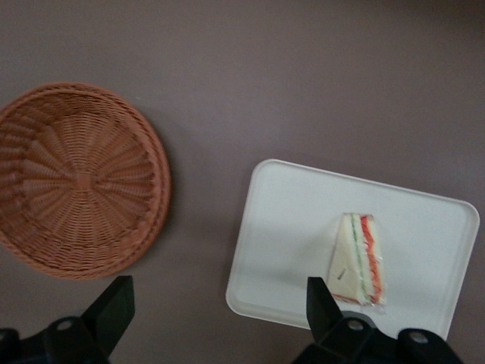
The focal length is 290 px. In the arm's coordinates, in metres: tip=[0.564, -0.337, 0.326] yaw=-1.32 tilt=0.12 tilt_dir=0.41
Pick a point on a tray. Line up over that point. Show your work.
Tray: at (297, 202)
Where the gripper would land: (240, 208)
Gap right in the image ≈ 0.094 m
Gap up in the image ≈ 0.008 m
Image right, in the arm's axes = (cos(yaw), sin(yaw)) = (cos(-1.32), sin(-1.32)) = (0.248, -0.969)
Image up, in the arm's axes = (-sin(yaw), cos(yaw)) = (0.969, 0.248)
Move = gap right × image right + gap up × image up = 0.094 × (0.248, -0.969) + 0.008 × (0.969, 0.248) = (0.031, -0.089) m
Target = tip + move = (0.564, -0.337) + (0.031, -0.089) = (0.595, -0.426) m
Distance to move = √(0.031² + (-0.089)²) = 0.094 m
Lined up already (within 0.02 m)? 0.094 ≥ 0.02, so no
